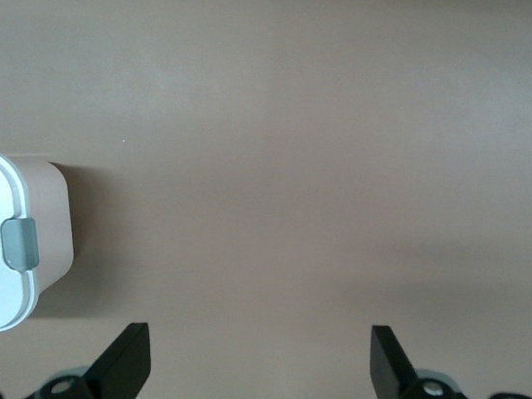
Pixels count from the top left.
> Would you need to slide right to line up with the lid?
no
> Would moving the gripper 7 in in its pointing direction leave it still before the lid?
yes
